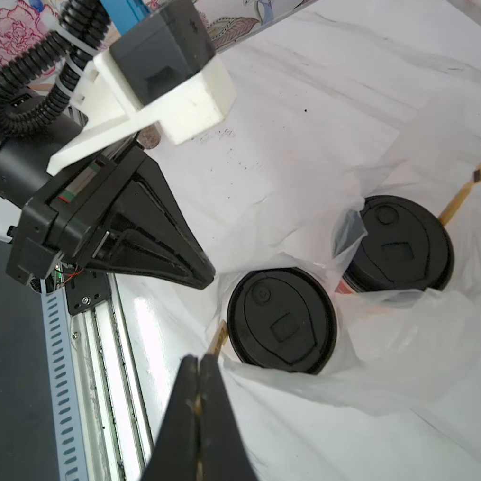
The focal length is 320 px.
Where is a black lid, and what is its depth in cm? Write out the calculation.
Location: (281, 318)
Edge pixels: (227, 314), (335, 323)
Size in pixels = √((335 − 227)² + (323 − 314)²) = 108 px
True size ≈ 8.4 cm
Distance from the camera = focal length × true size ÷ size in pixels = 320 × 8.4 ÷ 108 = 24.9 cm
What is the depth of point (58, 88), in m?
0.14
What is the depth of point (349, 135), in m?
0.50
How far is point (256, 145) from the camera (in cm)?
53.8
